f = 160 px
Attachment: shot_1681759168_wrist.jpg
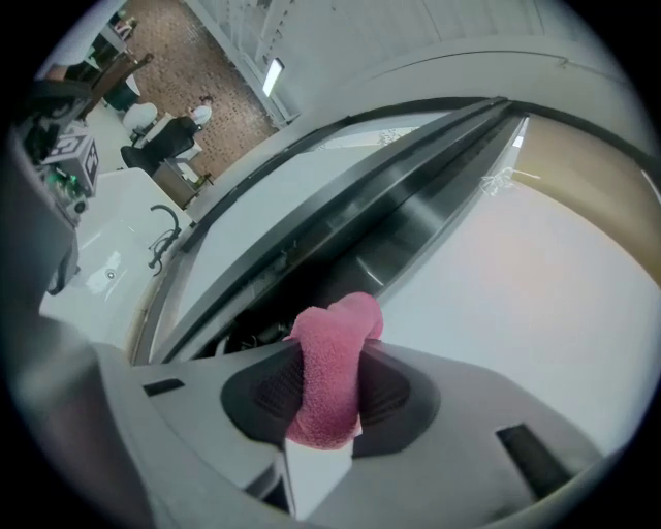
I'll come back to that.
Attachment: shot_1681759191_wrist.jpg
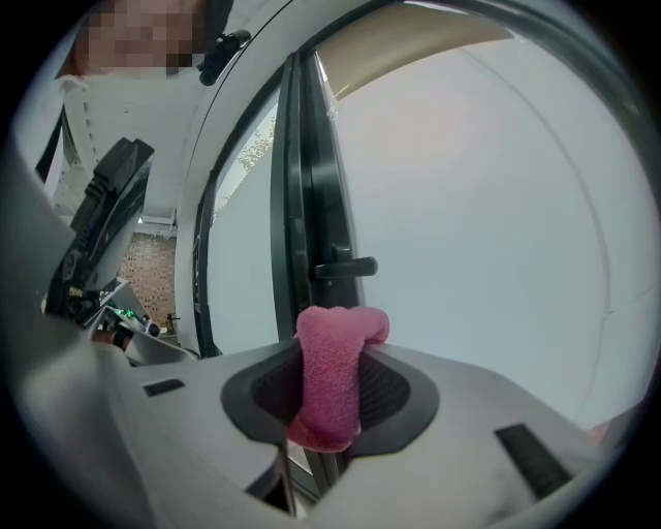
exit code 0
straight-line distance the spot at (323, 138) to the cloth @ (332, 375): 45.6 centimeters.
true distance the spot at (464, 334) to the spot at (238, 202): 109.0 centimeters.
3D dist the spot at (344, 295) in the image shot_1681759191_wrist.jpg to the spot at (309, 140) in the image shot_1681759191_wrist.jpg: 40.0 centimeters.
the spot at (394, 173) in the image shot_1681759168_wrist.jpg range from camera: 20.0 centimeters.
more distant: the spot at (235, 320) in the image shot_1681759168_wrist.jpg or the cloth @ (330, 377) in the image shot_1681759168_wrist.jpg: The spot at (235, 320) in the image shot_1681759168_wrist.jpg.
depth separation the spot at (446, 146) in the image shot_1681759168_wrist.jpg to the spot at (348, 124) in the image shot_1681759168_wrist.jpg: 131.7 centimeters.
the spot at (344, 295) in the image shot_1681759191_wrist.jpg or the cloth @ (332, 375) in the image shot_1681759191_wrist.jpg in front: The cloth @ (332, 375) in the image shot_1681759191_wrist.jpg.
